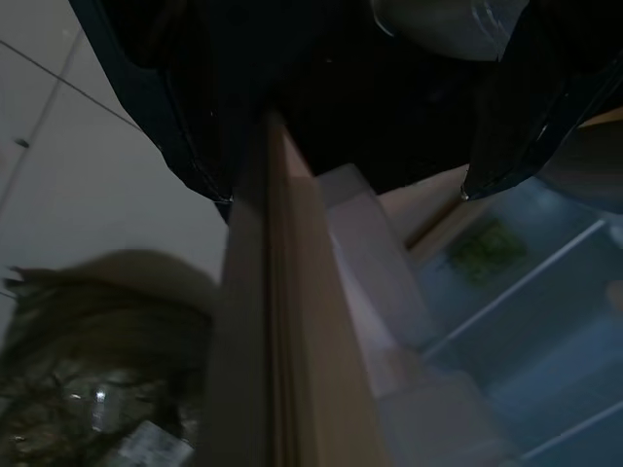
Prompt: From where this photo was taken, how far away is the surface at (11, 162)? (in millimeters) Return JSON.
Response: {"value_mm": 702}

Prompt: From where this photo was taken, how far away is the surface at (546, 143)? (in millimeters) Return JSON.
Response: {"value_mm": 80}

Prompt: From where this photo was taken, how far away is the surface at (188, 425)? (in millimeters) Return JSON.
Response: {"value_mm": 705}

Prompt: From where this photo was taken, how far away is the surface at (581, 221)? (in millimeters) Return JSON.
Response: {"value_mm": 661}

